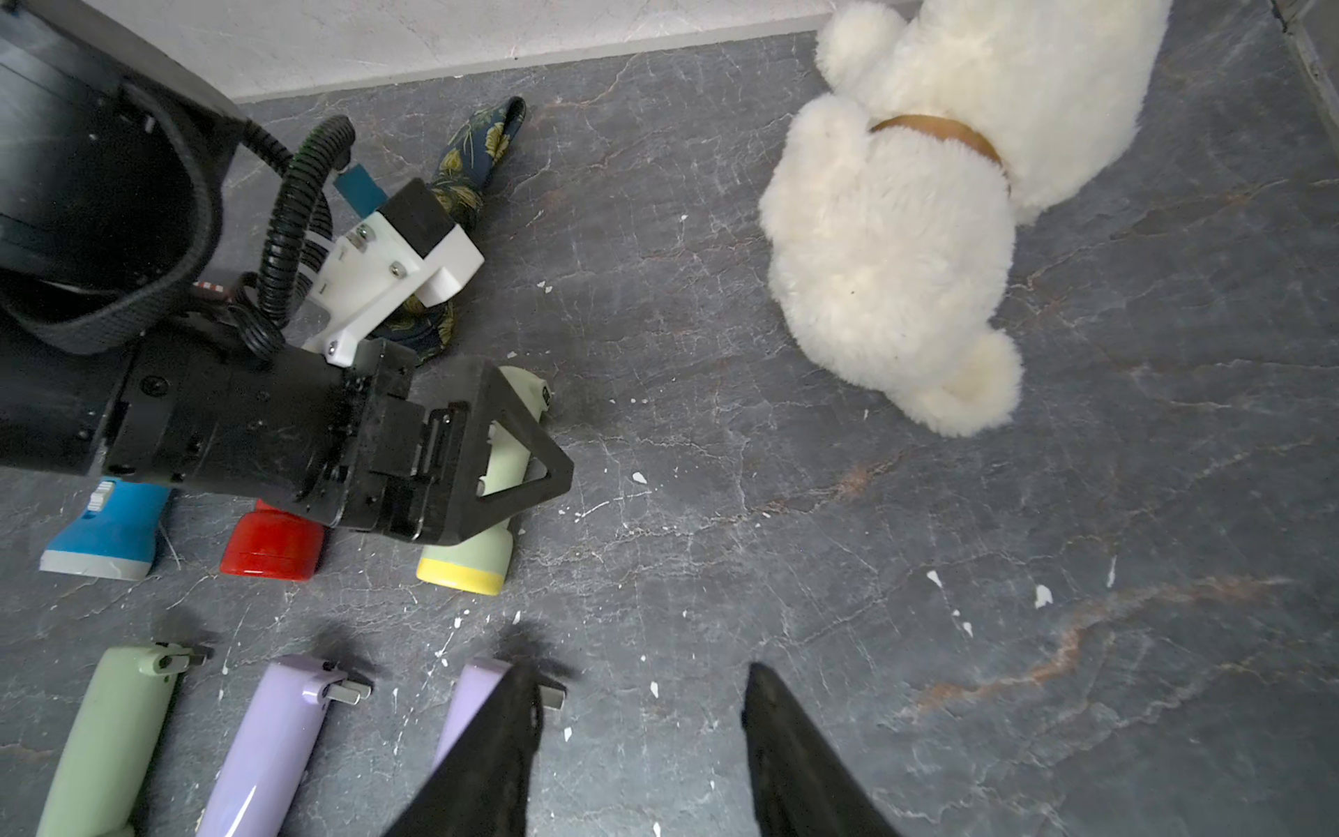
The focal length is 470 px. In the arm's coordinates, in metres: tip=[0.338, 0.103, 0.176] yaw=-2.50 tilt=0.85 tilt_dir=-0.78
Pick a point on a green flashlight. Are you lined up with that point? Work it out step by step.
Green flashlight: pixel (108, 732)
Spot straight below the gripper: (698, 644)
Offset right in the image ≈ -0.322 m
Offset up in the image ≈ -0.047 m
Image right, in the arm's axes = (cos(yaw), sin(yaw)) = (cos(-2.50), sin(-2.50)) = (-0.801, -0.598)
Image up, in the arm's axes = (-sin(yaw), cos(yaw)) = (0.598, -0.801)
Move = offset right × image right + offset up × image up = -0.322 × (-0.801, -0.598) + (-0.047) × (0.598, -0.801) = (0.230, 0.230) m
Target = tip + move = (0.338, 0.103) + (0.230, 0.230) = (0.568, 0.333) m
Distance to move = √(0.230² + 0.230²) = 0.325 m
Lined up (within 0.02 m)? 0.325 ≥ 0.02, so no
